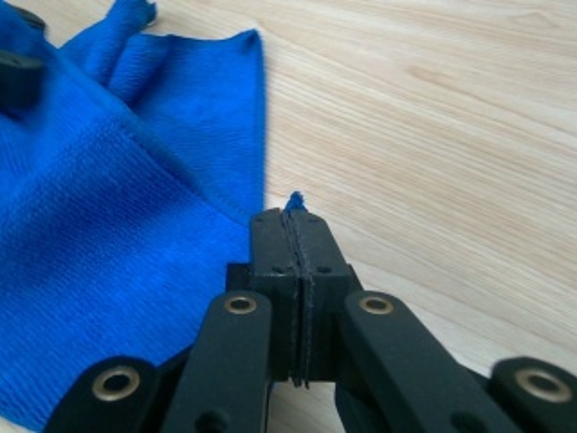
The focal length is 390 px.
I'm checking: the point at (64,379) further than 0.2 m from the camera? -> nope
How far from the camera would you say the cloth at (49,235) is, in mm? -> approximately 144 mm
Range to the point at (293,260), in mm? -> approximately 84 mm
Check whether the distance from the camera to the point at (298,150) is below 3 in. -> nope
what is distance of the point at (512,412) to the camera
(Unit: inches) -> approximately 2.1 in
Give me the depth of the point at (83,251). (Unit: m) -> approximately 0.149 m
